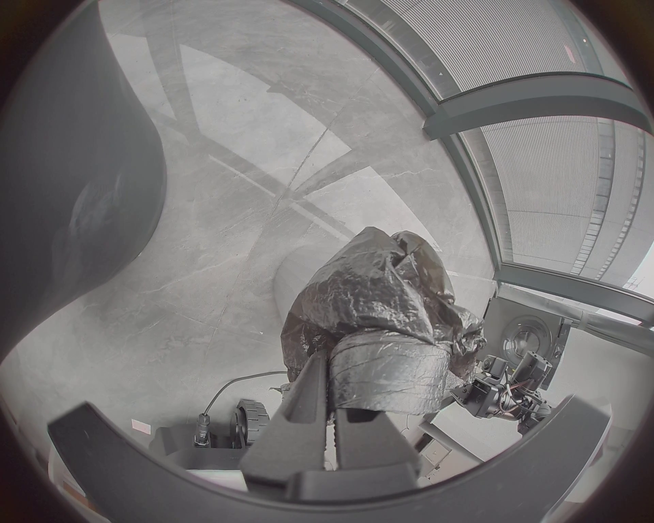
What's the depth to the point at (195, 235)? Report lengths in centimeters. 28.0
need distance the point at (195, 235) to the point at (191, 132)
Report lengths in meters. 0.203
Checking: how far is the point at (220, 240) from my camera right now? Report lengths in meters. 0.303
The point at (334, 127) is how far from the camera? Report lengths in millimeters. 365
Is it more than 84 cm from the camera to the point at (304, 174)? no
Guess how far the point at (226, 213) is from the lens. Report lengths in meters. 0.300
